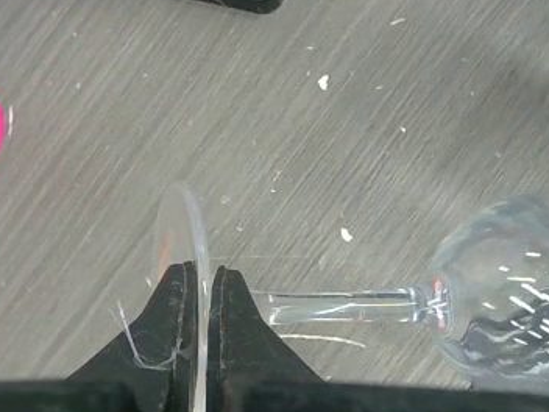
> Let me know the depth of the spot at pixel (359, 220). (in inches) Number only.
16.1
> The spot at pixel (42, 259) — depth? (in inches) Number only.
17.1
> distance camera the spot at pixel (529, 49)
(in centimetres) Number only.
41.4
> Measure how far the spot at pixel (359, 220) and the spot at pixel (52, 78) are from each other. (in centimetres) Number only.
25.5
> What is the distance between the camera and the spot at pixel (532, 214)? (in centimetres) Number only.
19.2
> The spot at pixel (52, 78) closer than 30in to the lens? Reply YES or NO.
YES
